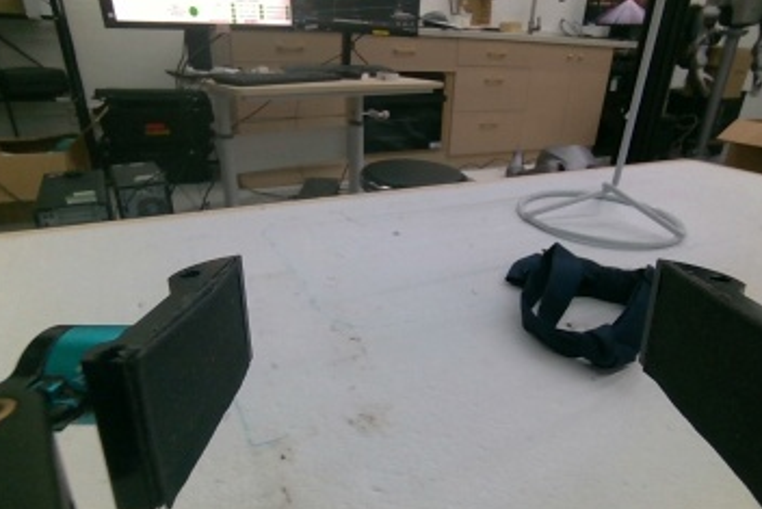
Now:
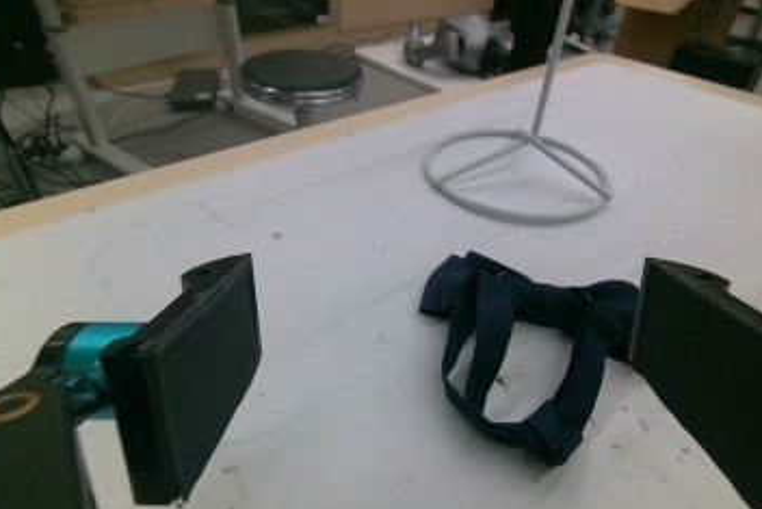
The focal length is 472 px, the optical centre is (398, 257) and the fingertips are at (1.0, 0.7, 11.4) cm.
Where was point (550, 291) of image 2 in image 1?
[617, 271]
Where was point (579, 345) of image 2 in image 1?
[631, 303]
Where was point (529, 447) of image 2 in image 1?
[588, 349]
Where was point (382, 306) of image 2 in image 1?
[475, 276]
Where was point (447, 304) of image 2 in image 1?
[528, 269]
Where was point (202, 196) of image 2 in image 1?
[341, 208]
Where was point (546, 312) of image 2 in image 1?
[612, 286]
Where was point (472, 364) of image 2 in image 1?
[544, 298]
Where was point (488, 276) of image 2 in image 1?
[562, 251]
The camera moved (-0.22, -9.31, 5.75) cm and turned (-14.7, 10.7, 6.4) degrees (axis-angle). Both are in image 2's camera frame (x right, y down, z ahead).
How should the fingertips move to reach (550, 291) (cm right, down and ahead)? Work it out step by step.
Same point in image 1: (617, 271)
Lens distortion: small
Corrected for the turn = (617, 271) rotated by (14.7, -10.7, -6.4) degrees = (516, 132)
Parallax in y = 132 - 291 = -159 px
Pixels from centre = 132 - 257 = -125 px
Depth = (focal length * move down - pixels from centre * move ahead) / parallax = (472 * (-9.31) - (-125) * 5.75) / (-159) = (-4394.32 - (-718.75)) / (-159) = -3675.57 / (-159) = 23.1 cm
Right of the camera = (x - centre x) * depth / focal length = (550 - 398) * 23.1 / 472 = 7.4 cm
Down from the camera = (y - centre y) * depth / focal length = (291 - 257) * 23.1 / 472 = 1.7 cm
From the fingertips = (right, down, depth) - fingertips = (7.4, 1.7, 23.1) - (1.0, 0.7, 11.4) = (6.4, 1.0, 11.7) cm
Between the fingers? no
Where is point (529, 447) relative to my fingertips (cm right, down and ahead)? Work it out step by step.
Same point in image 1: (588, 349)
Lens distortion: small
Corrected for the turn = (588, 349) rotated by (14.7, -10.7, -6.4) degrees = (492, 209)
Parallax in y = 209 - 447 = -238 px
Pixels from centre = 209 - 257 = -48 px
Depth = (focal length * move down - pixels from centre * move ahead) / parallax = (472 * (-9.31) - (-48) * 5.75) / (-238) = (-4394.32 - (-276)) / (-238) = -4118.32 / (-238) = 17.3 cm
Right of the camera = (x - centre x) * depth / focal length = (529 - 398) * 17.3 / 472 = 4.8 cm
Down from the camera = (y - centre y) * depth / focal length = (447 - 257) * 17.3 / 472 = 7.0 cm
From the fingertips = (right, down, depth) - fingertips = (4.8, 7.0, 17.3) - (1.0, 0.7, 11.4) = (3.8, 6.3, 5.9) cm
Between the fingers? no
